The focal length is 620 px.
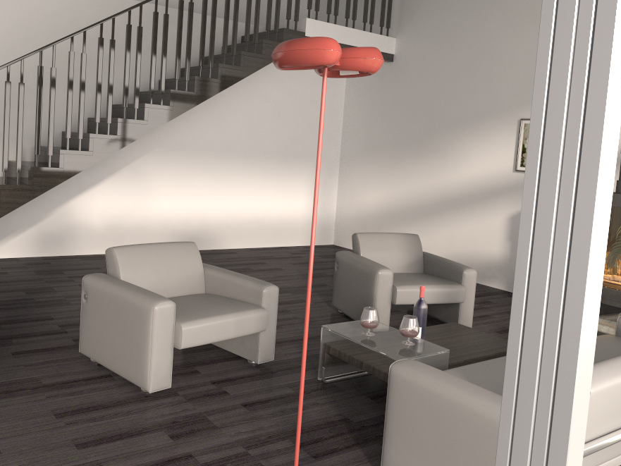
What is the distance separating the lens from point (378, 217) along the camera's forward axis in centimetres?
870

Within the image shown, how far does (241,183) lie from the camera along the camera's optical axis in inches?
332

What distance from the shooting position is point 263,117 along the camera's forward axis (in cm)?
846

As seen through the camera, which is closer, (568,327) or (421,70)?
(568,327)

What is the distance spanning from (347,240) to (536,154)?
8.06 metres

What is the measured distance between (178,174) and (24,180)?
215 cm

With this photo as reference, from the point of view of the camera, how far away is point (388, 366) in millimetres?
3515

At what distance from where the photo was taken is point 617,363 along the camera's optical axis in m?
2.35

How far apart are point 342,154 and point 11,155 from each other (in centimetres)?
453

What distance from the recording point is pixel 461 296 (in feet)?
16.7

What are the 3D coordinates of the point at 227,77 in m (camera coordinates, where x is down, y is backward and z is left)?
(-1.75, -6.96, 0.94)

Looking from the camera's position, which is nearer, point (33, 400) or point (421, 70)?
point (33, 400)

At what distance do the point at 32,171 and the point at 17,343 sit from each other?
7.45 ft

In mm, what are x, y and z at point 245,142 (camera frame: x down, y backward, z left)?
(-1215, -8359, 872)

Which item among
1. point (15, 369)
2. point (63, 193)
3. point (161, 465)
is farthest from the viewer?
point (63, 193)

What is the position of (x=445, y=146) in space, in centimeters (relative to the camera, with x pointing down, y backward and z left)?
(-107, -769, -168)

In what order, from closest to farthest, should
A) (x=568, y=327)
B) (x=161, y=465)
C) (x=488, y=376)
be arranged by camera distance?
(x=568, y=327), (x=161, y=465), (x=488, y=376)

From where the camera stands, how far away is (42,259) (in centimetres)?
692

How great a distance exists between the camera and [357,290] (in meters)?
5.16

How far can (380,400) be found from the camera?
3.69 meters

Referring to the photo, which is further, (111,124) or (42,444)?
(111,124)

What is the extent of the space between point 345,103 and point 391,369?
698cm

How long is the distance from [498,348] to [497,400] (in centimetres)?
173
